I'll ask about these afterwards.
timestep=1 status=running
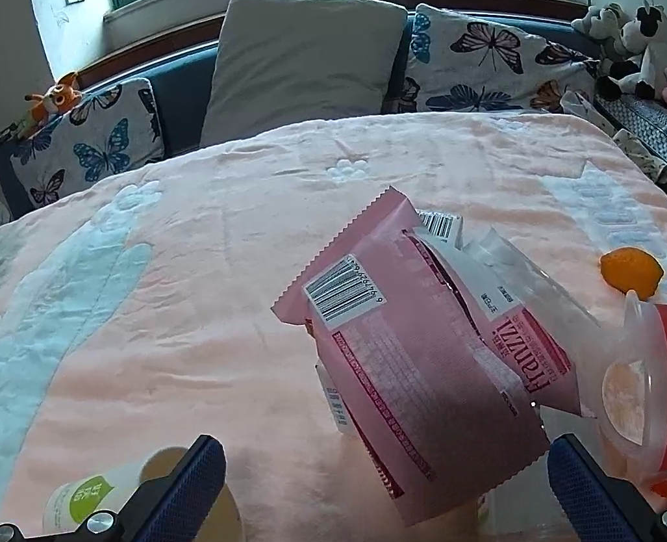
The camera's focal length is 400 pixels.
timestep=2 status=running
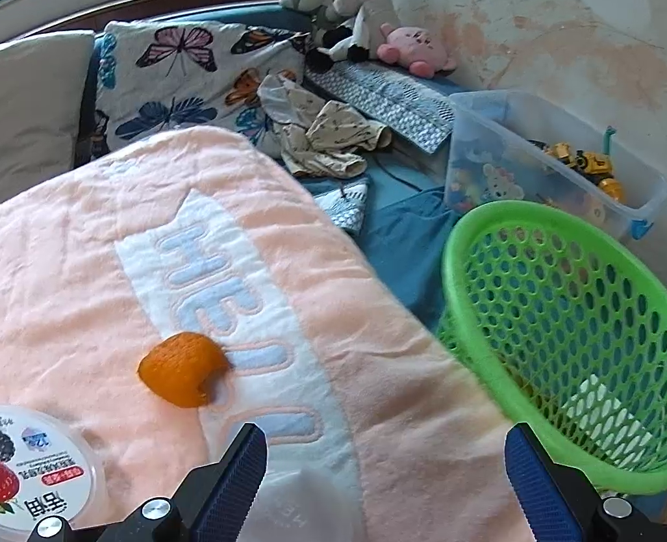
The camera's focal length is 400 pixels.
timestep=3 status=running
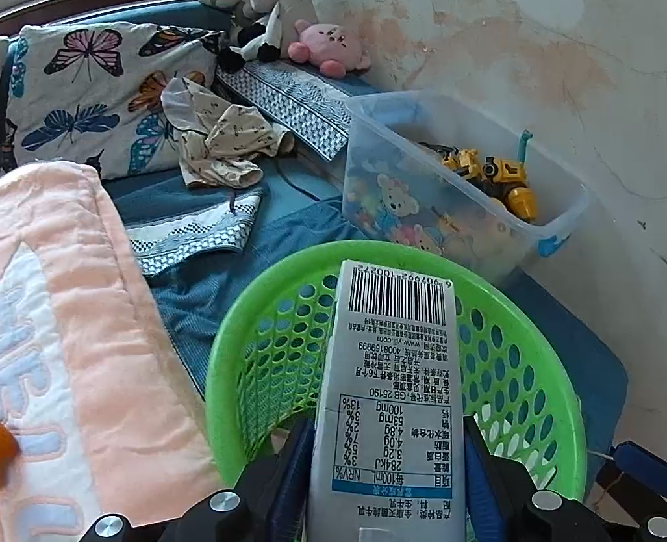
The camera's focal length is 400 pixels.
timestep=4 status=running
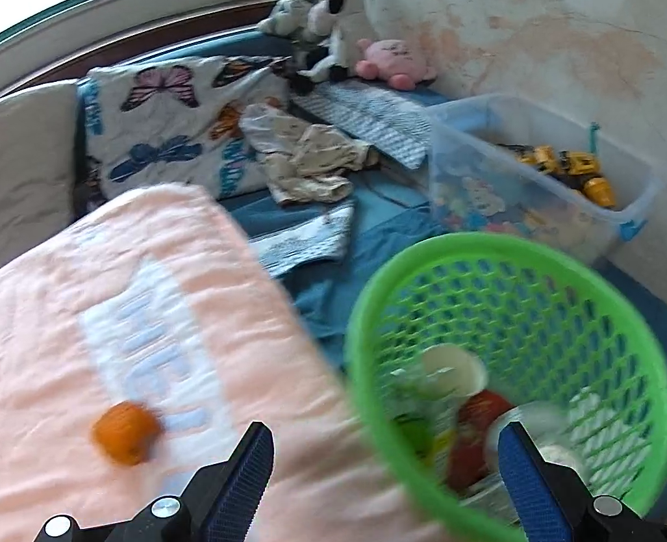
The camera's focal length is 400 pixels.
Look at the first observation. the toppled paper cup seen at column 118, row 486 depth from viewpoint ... 12 centimeters
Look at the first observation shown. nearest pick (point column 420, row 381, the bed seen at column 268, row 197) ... point column 420, row 381
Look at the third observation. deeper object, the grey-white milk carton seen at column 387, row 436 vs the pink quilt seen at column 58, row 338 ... the pink quilt
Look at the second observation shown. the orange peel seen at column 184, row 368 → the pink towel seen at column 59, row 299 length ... 14 centimeters
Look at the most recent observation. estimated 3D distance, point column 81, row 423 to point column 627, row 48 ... 97 centimeters
